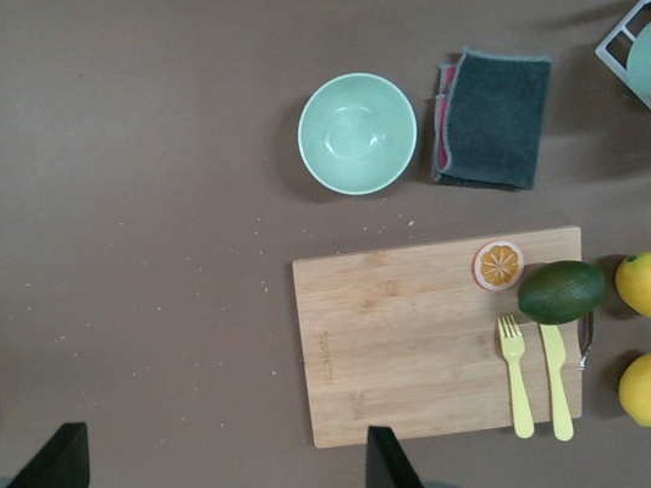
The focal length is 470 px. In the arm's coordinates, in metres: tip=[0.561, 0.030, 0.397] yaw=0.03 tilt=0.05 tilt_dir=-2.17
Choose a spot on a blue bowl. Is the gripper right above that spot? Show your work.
Blue bowl: pixel (356, 126)
Spot straight below the gripper: (261, 262)
Gap right in the picture ≈ 0.107 m
Gap up in the picture ≈ 0.152 m
Picture right, in the arm's axes = (cos(yaw), sin(yaw)) = (cos(0.03), sin(0.03)) = (1.000, 0.030)
Picture up, in the arm's axes = (-sin(yaw), cos(yaw)) = (-0.030, 1.000)
Move = gap right * picture right + gap up * picture up = 0.107 * (1.000, 0.030) + 0.152 * (-0.030, 1.000) = (0.102, 0.155) m
New position = tip + move = (0.561, 0.030) + (0.102, 0.155) = (0.663, 0.185) m
Length of the move = sqrt(0.102^2 + 0.155^2) = 0.186 m
Lined up (within 0.02 m)? 0.186 >= 0.02, so no
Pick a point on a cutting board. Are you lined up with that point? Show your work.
Cutting board: pixel (400, 339)
Spot straight below the gripper: (261, 262)
Gap right in the picture ≈ 0.163 m
Gap up in the picture ≈ -0.093 m
Picture right, in the arm's axes = (cos(yaw), sin(yaw)) = (cos(0.03), sin(0.03)) = (1.000, 0.030)
Picture up, in the arm's axes = (-sin(yaw), cos(yaw)) = (-0.030, 1.000)
Move = gap right * picture right + gap up * picture up = 0.163 * (1.000, 0.030) + (-0.093) * (-0.030, 1.000) = (0.166, -0.088) m
New position = tip + move = (0.561, 0.030) + (0.166, -0.088) = (0.727, -0.058) m
Length of the move = sqrt(0.166^2 + (-0.088)^2) = 0.188 m
Lined up (within 0.02 m)? 0.188 >= 0.02, so no
